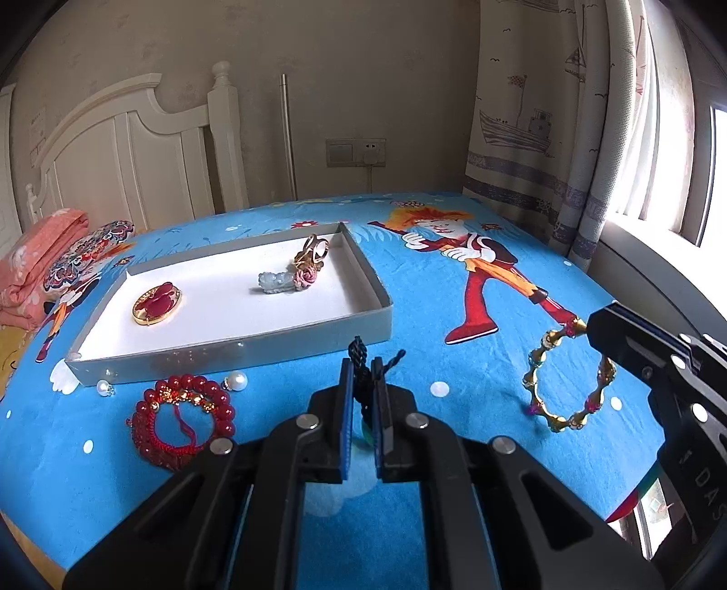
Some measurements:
**Pick the farther one: point (273, 490) or point (413, 275).**
Point (413, 275)

**Distance from camera to point (274, 188) minus distance to point (526, 248): what is it?**
Approximately 0.472 m

**Which of the two, point (317, 193) or point (383, 440), is further from the camera?**
Point (317, 193)

**the depth at point (525, 137)?**
Approximately 0.429 m

**How far does point (413, 275) sit from point (317, 193)?**
Approximately 0.654 m

